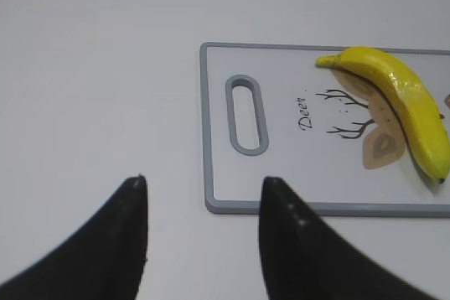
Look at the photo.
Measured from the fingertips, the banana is 382 mm away.
